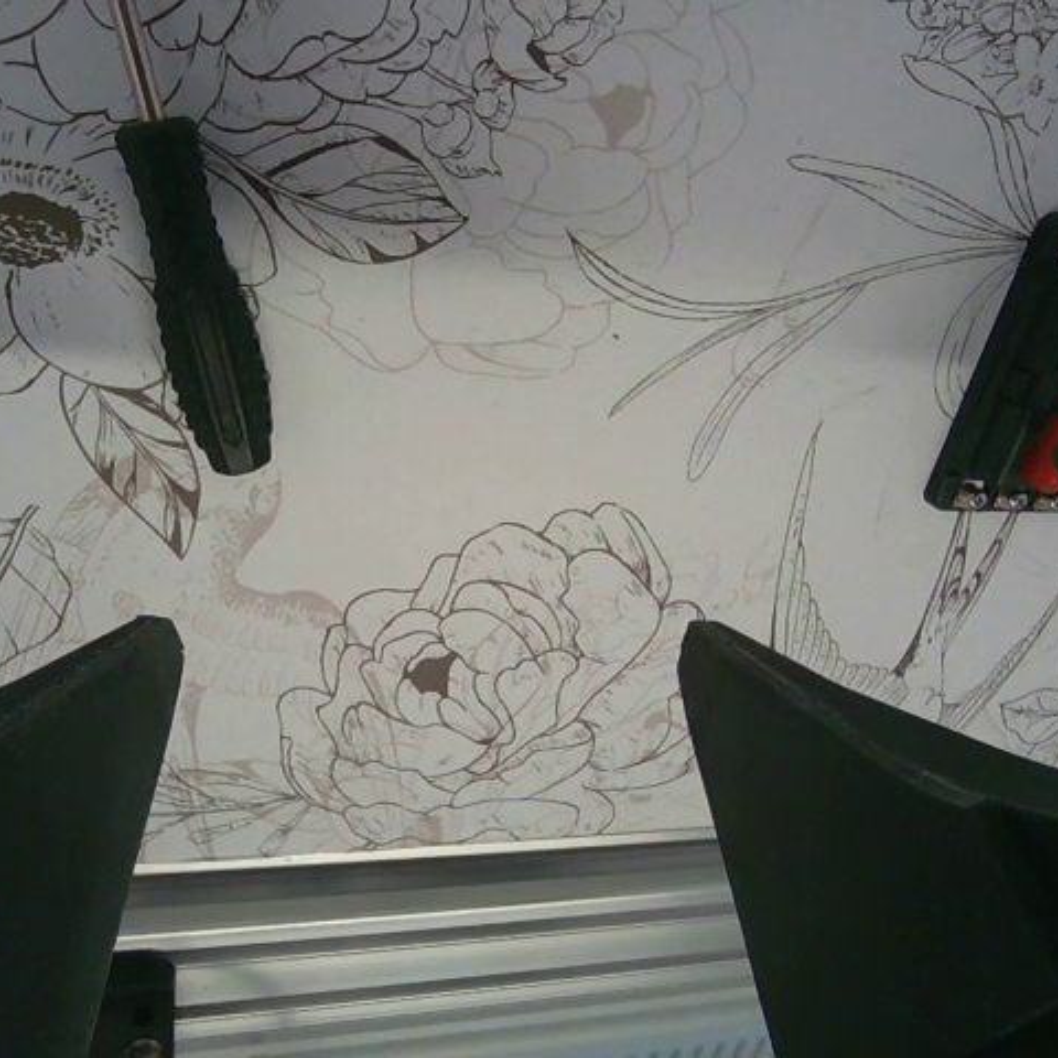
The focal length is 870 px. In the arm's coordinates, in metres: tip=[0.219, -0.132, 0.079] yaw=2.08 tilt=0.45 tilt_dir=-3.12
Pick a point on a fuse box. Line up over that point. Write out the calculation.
Fuse box: at (1032, 375)
Going straight down, the gripper lands at: (345, 464)
Gap right in the image ≈ 0.186 m
Gap up in the image ≈ 0.014 m
Image right, in the arm's axes = (cos(yaw), sin(yaw)) = (cos(2.08), sin(2.08)) = (-0.487, 0.873)
Image up, in the arm's axes = (-sin(yaw), cos(yaw)) = (-0.873, -0.487)
Move = gap right * image right + gap up * image up = 0.186 * (-0.487, 0.873) + 0.014 * (-0.873, -0.487) = (-0.103, 0.156) m
Target = tip + move = (0.219, -0.132) + (-0.103, 0.156) = (0.116, 0.024) m
Distance to move = sqrt((-0.103)^2 + 0.156^2) = 0.187 m
Lined up already (within 0.02 m)? 0.187 >= 0.02, so no
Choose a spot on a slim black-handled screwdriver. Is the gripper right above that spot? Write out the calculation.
Slim black-handled screwdriver: at (197, 294)
Going straight down, the gripper lands at: (345, 464)
Gap right in the image ≈ -0.029 m
Gap up in the image ≈ 0.046 m
Image right, in the arm's axes = (cos(yaw), sin(yaw)) = (cos(2.08), sin(2.08)) = (-0.487, 0.873)
Image up, in the arm's axes = (-sin(yaw), cos(yaw)) = (-0.873, -0.487)
Move = gap right * image right + gap up * image up = -0.029 * (-0.487, 0.873) + 0.046 * (-0.873, -0.487) = (-0.026, -0.048) m
Target = tip + move = (0.219, -0.132) + (-0.026, -0.048) = (0.193, -0.180) m
Distance to move = sqrt((-0.026)^2 + (-0.048)^2) = 0.055 m
Lined up (within 0.02 m)? 0.055 >= 0.02, so no
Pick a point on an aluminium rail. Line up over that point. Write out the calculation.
Aluminium rail: at (437, 929)
Going straight down, the gripper lands at: (345, 464)
Gap right in the image ≈ 0.024 m
Gap up in the image ≈ -0.184 m
Image right, in the arm's axes = (cos(yaw), sin(yaw)) = (cos(2.08), sin(2.08)) = (-0.487, 0.873)
Image up, in the arm's axes = (-sin(yaw), cos(yaw)) = (-0.873, -0.487)
Move = gap right * image right + gap up * image up = 0.024 * (-0.487, 0.873) + (-0.184) * (-0.873, -0.487) = (0.149, 0.111) m
Target = tip + move = (0.219, -0.132) + (0.149, 0.111) = (0.368, -0.021) m
Distance to move = sqrt(0.149^2 + 0.111^2) = 0.186 m
Lined up already (within 0.02 m)? 0.186 >= 0.02, so no
